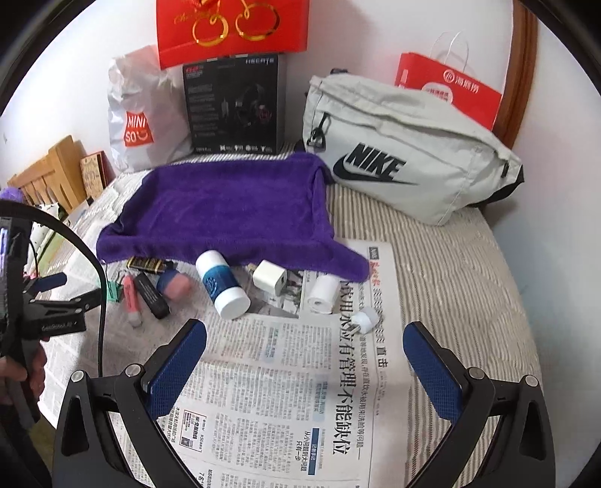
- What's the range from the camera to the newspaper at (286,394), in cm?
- 18.2 centimeters
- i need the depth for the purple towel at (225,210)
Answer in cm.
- 33.9 centimeters
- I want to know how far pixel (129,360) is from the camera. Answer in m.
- 0.180 meters
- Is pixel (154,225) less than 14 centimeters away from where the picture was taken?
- No
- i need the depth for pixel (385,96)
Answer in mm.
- 298 millimeters
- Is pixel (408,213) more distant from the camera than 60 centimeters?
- No
